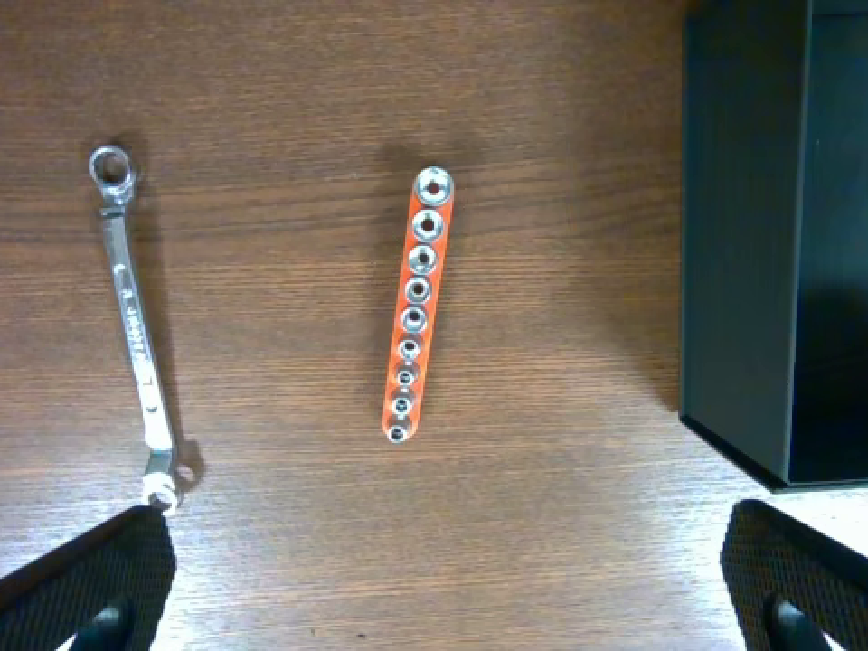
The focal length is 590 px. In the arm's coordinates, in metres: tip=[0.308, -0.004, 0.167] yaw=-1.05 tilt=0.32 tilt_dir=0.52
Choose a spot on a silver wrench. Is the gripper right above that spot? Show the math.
Silver wrench: at (111, 165)
Where the gripper would land: (450, 348)
Offset right in the image ≈ -0.149 m
Offset up in the image ≈ 0.081 m
Image right, in the arm's axes = (cos(yaw), sin(yaw)) = (cos(-1.05), sin(-1.05)) = (0.498, -0.867)
Image up, in the arm's axes = (-sin(yaw), cos(yaw)) = (0.867, 0.498)
Move = offset right × image right + offset up × image up = -0.149 × (0.498, -0.867) + 0.081 × (0.867, 0.498) = (-0.004, 0.170) m
Goal = tip + move = (0.308, -0.004) + (-0.004, 0.170) = (0.304, 0.166) m
Distance to move = √((-0.004)² + 0.170²) = 0.170 m
Lined up (within 0.02 m)? 0.170 ≥ 0.02, so no
